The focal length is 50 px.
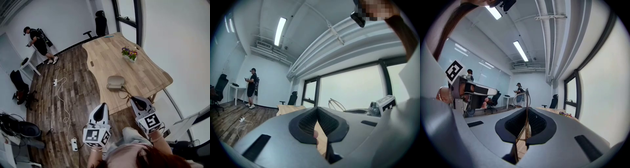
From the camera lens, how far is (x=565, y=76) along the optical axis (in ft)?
4.869

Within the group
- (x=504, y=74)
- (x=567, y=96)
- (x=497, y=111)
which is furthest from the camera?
(x=504, y=74)

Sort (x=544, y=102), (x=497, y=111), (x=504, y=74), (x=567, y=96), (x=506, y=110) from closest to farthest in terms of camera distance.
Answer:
(x=567, y=96) → (x=497, y=111) → (x=506, y=110) → (x=544, y=102) → (x=504, y=74)

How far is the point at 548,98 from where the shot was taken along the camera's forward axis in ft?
9.236

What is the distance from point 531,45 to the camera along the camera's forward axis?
2031 mm

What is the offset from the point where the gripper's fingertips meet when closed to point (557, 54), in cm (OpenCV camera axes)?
(69.4, -68.7, 81.0)

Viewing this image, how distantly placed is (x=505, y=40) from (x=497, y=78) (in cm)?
219.0

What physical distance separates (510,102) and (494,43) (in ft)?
13.863

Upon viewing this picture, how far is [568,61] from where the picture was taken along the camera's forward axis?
895 millimetres

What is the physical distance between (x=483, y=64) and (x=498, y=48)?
4.929 ft

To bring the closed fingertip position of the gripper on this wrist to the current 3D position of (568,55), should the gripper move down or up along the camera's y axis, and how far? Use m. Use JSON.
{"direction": "up", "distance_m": 0.678}

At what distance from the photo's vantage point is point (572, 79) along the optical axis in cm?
121.7

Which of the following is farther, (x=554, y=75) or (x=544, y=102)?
(x=544, y=102)

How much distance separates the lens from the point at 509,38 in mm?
1827

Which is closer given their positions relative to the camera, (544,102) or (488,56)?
(488,56)

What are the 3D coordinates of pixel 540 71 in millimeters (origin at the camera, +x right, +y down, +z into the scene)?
(996, -825, 3411)

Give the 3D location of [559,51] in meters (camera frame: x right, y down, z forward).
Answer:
(0.678, -0.656, 0.814)

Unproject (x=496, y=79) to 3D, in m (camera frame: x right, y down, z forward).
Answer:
(-1.873, -0.224, 2.737)

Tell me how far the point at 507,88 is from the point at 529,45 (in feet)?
10.478

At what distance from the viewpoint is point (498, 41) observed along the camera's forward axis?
6.341 ft

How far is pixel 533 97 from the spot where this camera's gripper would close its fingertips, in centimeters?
319.2

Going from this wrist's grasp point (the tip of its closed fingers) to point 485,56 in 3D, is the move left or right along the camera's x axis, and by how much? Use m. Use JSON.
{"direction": "left", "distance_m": 2.117}

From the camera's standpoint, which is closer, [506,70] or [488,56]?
[488,56]

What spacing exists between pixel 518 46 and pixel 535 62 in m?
1.687

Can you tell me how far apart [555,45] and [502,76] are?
3.310 m

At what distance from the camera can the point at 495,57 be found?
2.477m

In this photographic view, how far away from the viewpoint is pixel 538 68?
10.129ft
